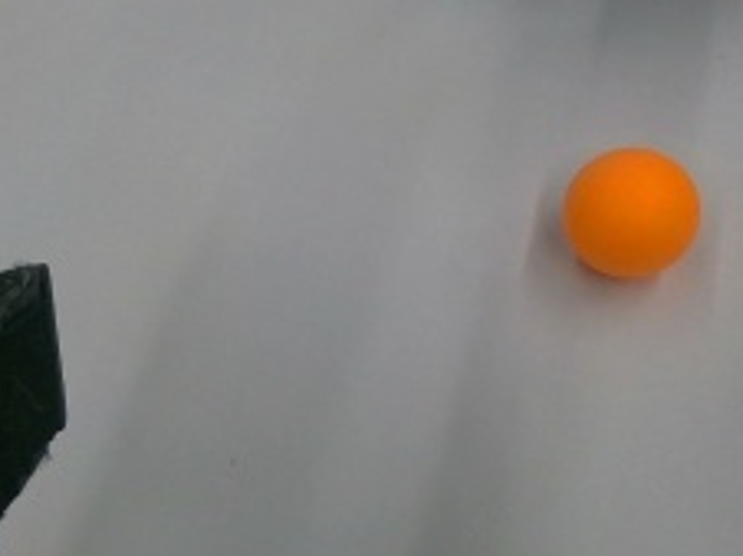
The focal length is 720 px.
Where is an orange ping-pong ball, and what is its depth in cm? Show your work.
Location: (632, 192)
Opposite edges: (563, 213), (698, 213)
Size in the image = 698 - 563 = 135 px
Real size ≈ 3.8 cm
Distance from the camera = focal length · real size / size in the image = 720 · 3.8 / 135 = 20.3 cm
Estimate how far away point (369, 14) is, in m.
0.320
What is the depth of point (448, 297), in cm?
24.3
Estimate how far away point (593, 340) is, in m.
0.226
